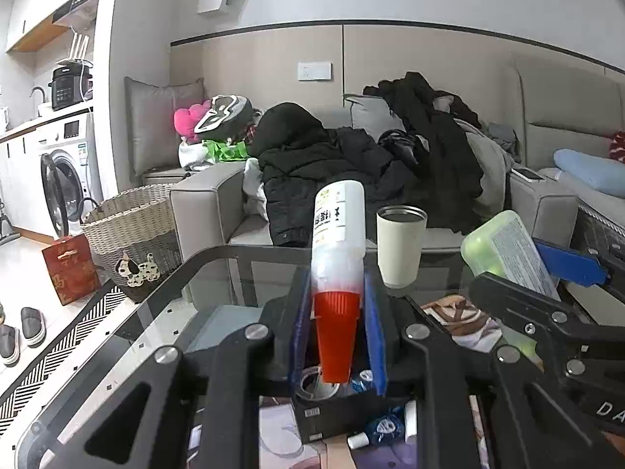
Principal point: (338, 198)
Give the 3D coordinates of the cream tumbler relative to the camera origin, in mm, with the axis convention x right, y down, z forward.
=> (100, 77, 471)
